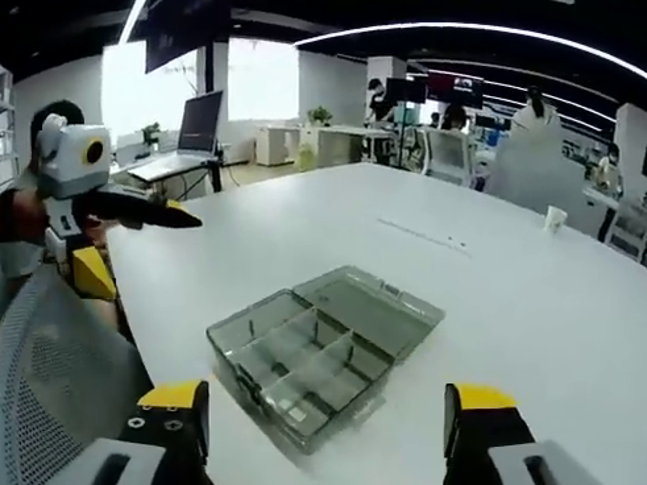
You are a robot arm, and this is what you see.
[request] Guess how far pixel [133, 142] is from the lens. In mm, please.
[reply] 2234
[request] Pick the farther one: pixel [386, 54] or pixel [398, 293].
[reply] pixel [386, 54]
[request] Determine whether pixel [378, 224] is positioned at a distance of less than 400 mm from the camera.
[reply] No
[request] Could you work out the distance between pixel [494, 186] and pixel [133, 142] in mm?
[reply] 3032
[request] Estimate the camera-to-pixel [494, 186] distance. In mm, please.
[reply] 1085
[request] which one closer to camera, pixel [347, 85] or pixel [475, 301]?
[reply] pixel [475, 301]
